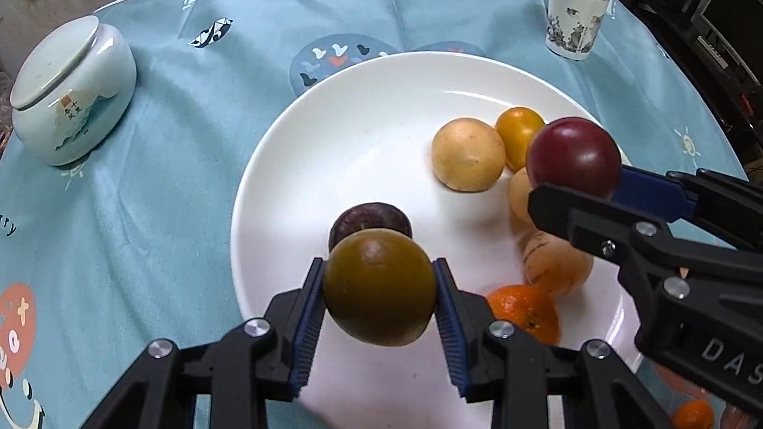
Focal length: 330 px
Using top-left origin pixel coordinates, which of the pale yellow fruit seen at x=467, y=155 or the paper cup seen at x=577, y=15 has the minimum vertical coordinate?
Answer: the paper cup
If a sheet were pulled sideways across the picture so it covered the paper cup seen at x=577, y=15 before the olive-green round fruit seen at x=378, y=286, which side would it come from, right or left?
Answer: right
